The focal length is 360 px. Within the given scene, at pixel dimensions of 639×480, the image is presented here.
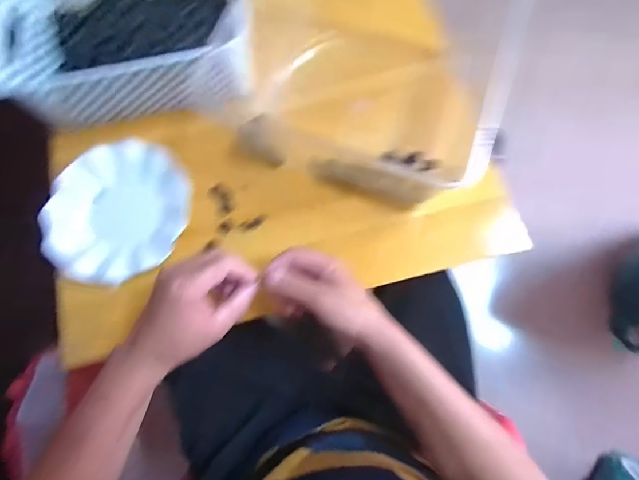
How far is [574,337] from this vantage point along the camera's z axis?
112.4 cm

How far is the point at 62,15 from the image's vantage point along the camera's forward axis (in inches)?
20.52

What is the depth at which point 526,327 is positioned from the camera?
48.66 inches

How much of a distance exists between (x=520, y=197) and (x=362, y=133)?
103.3 cm

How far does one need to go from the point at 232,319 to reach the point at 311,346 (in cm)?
17.8

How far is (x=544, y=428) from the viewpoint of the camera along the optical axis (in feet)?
3.71

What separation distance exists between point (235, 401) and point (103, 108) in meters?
0.43

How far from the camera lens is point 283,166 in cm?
49.8

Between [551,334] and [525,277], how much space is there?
0.21 metres

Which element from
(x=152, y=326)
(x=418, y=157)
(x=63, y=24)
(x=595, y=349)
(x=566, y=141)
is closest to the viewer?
(x=152, y=326)

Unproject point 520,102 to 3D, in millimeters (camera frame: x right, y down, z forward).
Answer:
(746, -513, 1306)

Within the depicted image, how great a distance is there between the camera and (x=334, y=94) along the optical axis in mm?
532

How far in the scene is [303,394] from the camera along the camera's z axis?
48.6 centimetres

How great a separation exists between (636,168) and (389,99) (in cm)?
100.9

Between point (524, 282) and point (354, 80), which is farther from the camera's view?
point (524, 282)

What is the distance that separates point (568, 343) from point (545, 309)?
0.399 feet

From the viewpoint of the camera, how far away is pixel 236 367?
1.596ft

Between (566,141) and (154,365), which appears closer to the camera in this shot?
(154,365)

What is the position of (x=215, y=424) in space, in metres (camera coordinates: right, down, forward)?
(-0.136, 0.240, 0.475)

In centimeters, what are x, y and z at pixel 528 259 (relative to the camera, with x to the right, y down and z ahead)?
(75.3, 7.1, 128.1)

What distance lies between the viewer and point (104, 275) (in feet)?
1.48

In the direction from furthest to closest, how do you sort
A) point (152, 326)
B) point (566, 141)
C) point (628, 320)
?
1. point (566, 141)
2. point (628, 320)
3. point (152, 326)

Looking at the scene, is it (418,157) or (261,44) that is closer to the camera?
(418,157)
